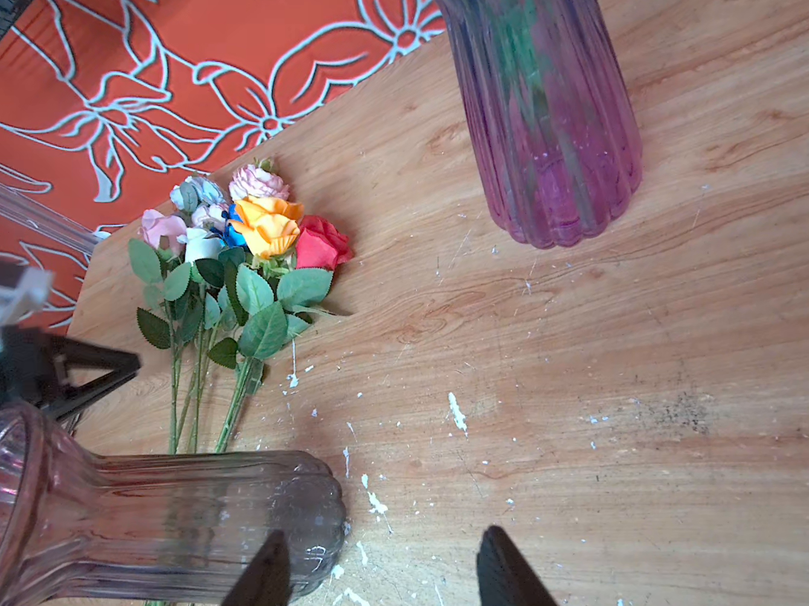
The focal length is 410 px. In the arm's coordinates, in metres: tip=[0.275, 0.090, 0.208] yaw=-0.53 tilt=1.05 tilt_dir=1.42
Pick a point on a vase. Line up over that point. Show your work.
Vase: pixel (52, 520)
Spot straight below the gripper: (558, 538)
Error right in the picture ≈ -0.154 m
Error up in the picture ≈ 0.008 m
Picture right, in the arm's axes = (cos(yaw), sin(yaw)) = (cos(-0.53), sin(-0.53)) = (0.863, -0.506)
Picture up, in the arm's axes = (-sin(yaw), cos(yaw)) = (0.506, 0.863)
Move = error right × picture right + error up × picture up = -0.154 × (0.863, -0.506) + 0.008 × (0.506, 0.863) = (-0.129, 0.085) m
Target = tip + move = (0.275, 0.090) + (-0.129, 0.085) = (0.146, 0.175) m
Distance to move = √((-0.129)² + 0.085²) = 0.154 m
Already lined up (within 0.02 m)? 0.154 ≥ 0.02, so no
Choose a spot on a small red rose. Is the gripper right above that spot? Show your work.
Small red rose: pixel (322, 244)
Spot straight below the gripper: (558, 538)
Error right in the picture ≈ -0.162 m
Error up in the picture ≈ 0.237 m
Picture right, in the arm's axes = (cos(yaw), sin(yaw)) = (cos(-0.53), sin(-0.53)) = (0.863, -0.506)
Picture up, in the arm's axes = (-sin(yaw), cos(yaw)) = (0.506, 0.863)
Move = error right × picture right + error up × picture up = -0.162 × (0.863, -0.506) + 0.237 × (0.506, 0.863) = (-0.020, 0.287) m
Target = tip + move = (0.275, 0.090) + (-0.020, 0.287) = (0.255, 0.377) m
Distance to move = √((-0.020)² + 0.287²) = 0.288 m
Lined up (within 0.02 m)? 0.288 ≥ 0.02, so no
